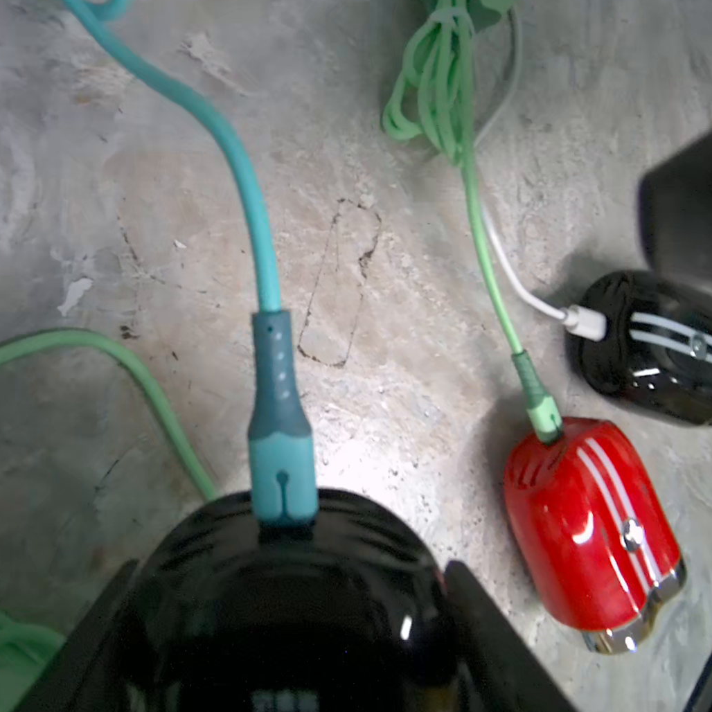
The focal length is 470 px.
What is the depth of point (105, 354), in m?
0.13
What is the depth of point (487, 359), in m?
0.18
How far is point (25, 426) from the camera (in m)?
0.12
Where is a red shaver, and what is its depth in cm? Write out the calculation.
Position in the image: (591, 529)
Edge pixels: (527, 565), (661, 507)
Size in pixels = sqrt((661 - 527)^2 + (565 - 507)^2) = 146 px
Physical size: about 5.0 cm
Depth = focal length * physical size / size in pixels = 470 * 5.0 / 146 = 16.1 cm
